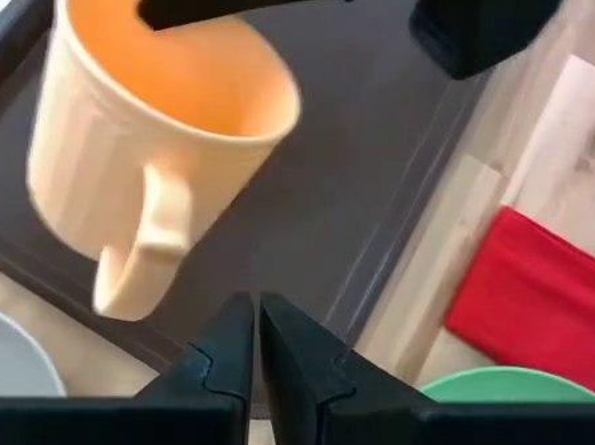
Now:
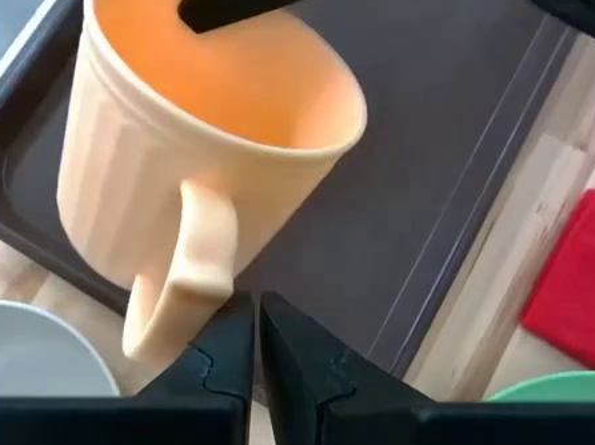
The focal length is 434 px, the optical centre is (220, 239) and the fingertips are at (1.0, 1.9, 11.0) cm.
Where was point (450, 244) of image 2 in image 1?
[384, 251]
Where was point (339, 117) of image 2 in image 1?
[277, 110]
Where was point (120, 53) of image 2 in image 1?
[89, 50]
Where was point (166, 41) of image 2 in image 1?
[128, 39]
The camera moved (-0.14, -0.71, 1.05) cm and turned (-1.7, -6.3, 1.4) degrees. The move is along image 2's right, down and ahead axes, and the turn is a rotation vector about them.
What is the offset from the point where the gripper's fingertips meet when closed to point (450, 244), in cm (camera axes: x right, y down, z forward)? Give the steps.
In image 1: (384, 251)
Lens distortion: small
Corrected for the turn = (384, 251) rotated by (1.7, 6.3, -1.4) degrees = (441, 234)
Shift in y = 234 − 244 = -10 px
Pixels from centre = 234 − 239 = -5 px
Depth = (focal length × move down − pixels from centre × move ahead) / shift = (434 × (-0.71) − (-5) × 1.05) / (-10) = (-308.14 − (-5.25)) / (-10) = -302.89 / (-10) = 30.3 cm
Right of the camera ≈ 16.2 cm
Down from the camera ≈ 0.3 cm
From the fingertips = (right, down, depth) − fingertips = (16.2, 0.3, 30.3) − (1.0, 1.9, 11.0) = (15.2, -1.6, 19.3) cm
Between the fingers? no
